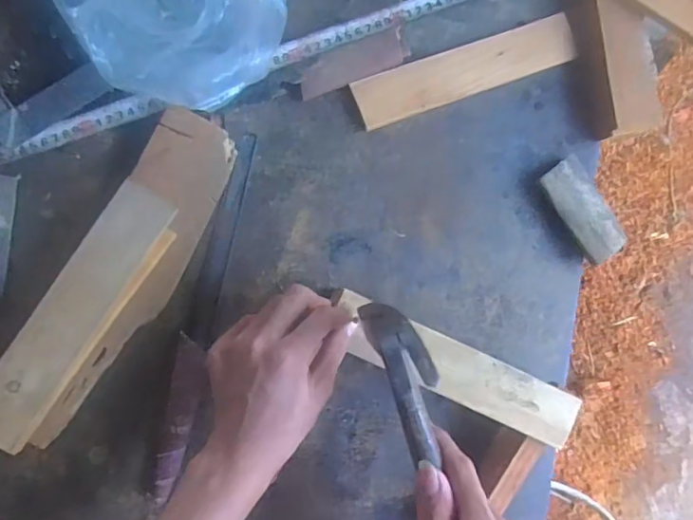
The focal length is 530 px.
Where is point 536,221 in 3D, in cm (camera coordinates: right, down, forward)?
(18.8, -3.8, 52.4)

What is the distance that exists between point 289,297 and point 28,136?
27.8 centimetres

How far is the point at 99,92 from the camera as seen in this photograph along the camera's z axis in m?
0.47

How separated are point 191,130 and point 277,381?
0.24 metres

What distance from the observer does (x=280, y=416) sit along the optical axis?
36.8 cm

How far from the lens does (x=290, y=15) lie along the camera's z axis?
0.48 metres

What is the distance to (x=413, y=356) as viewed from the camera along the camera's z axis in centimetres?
32.5

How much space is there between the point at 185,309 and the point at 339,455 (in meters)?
0.20

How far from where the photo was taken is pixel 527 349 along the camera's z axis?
51.5 cm

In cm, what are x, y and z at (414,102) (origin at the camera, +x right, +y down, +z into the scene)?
(6.5, -15.0, 50.5)

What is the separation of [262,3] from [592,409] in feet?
4.00

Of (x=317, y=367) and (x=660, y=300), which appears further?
(x=660, y=300)

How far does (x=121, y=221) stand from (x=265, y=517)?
0.29m

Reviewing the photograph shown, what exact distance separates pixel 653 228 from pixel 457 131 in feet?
3.30

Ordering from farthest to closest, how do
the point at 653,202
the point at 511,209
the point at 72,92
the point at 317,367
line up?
the point at 653,202
the point at 511,209
the point at 72,92
the point at 317,367

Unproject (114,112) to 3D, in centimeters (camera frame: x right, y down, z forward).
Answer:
(-20.7, -13.2, 47.5)

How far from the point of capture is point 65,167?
1.584ft

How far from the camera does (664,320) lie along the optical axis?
1295 mm

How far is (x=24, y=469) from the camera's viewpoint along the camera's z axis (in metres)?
0.46

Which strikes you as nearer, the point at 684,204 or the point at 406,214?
the point at 406,214

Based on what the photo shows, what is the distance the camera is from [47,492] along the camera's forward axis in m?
0.46

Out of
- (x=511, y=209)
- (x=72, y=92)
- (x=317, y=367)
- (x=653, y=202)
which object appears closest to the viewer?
(x=317, y=367)
